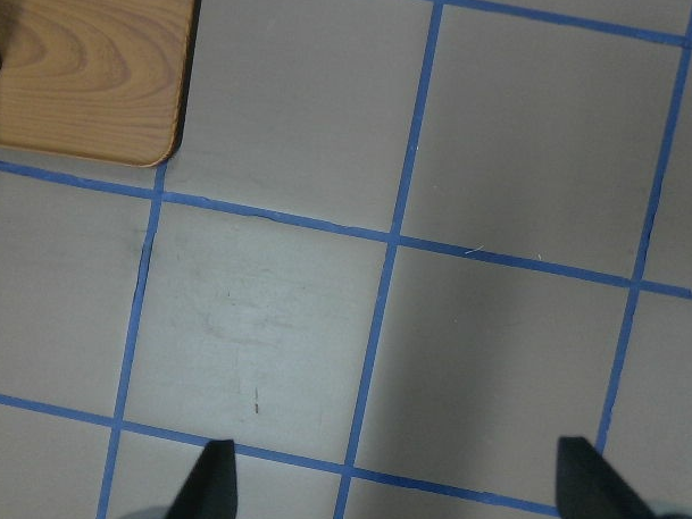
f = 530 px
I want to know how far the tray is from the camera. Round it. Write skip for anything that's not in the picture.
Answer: 53 cm
